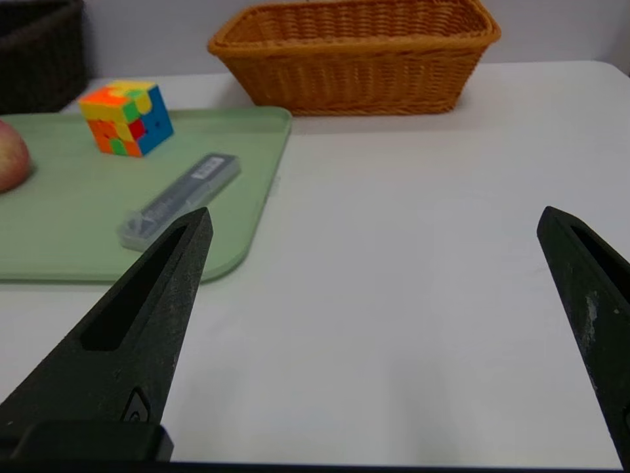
How wide should I open the fingers to get around the puzzle cube?
7.6 cm

For my depth test, please say which of the puzzle cube and the grey case is the farther object.
the puzzle cube

How much is the distance from the puzzle cube at (126, 118) to the grey case at (182, 198)?
12.7 cm

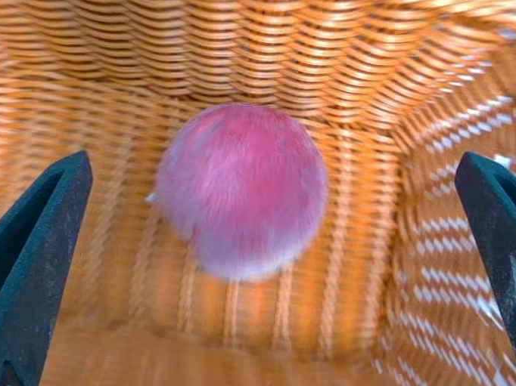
How wide should I open the fingers to get around the peach?
6.7 cm

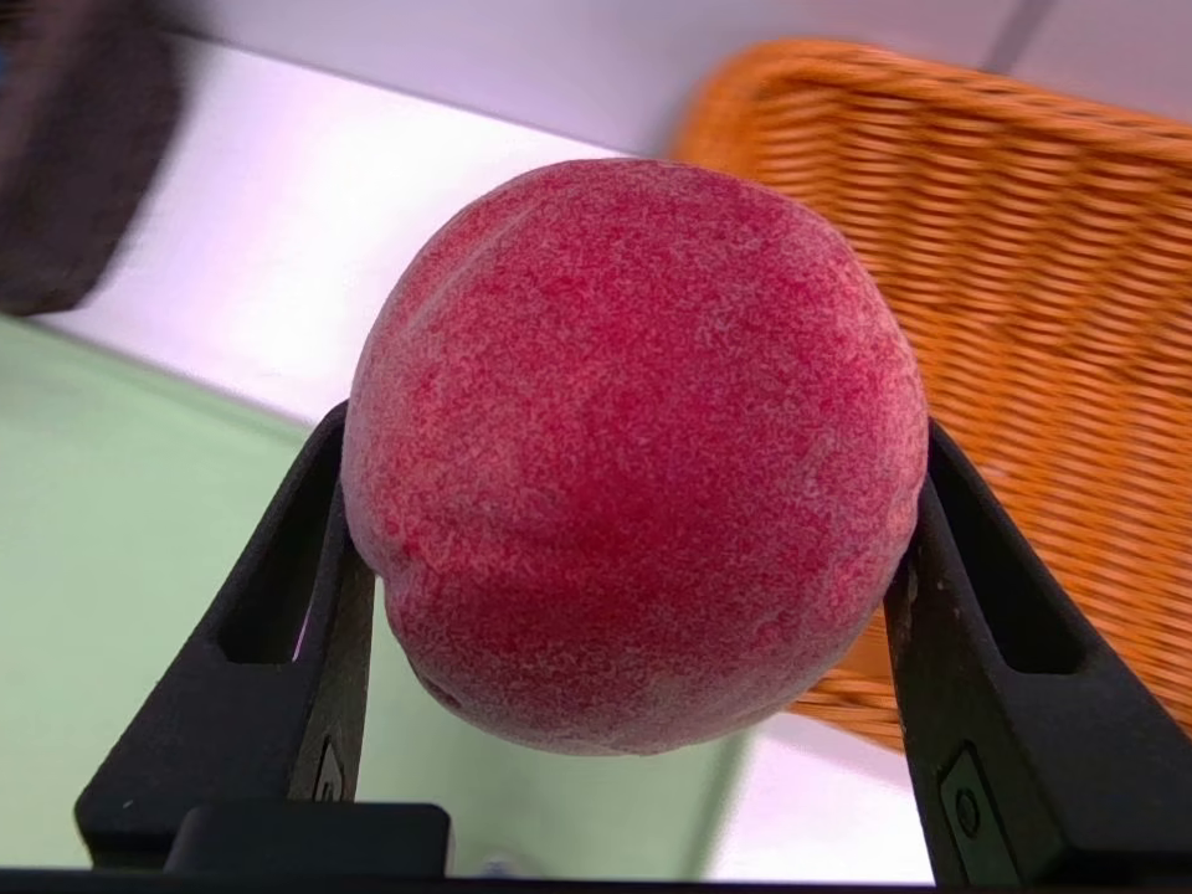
How wide should I open the fingers to get around the red peach?
6.4 cm

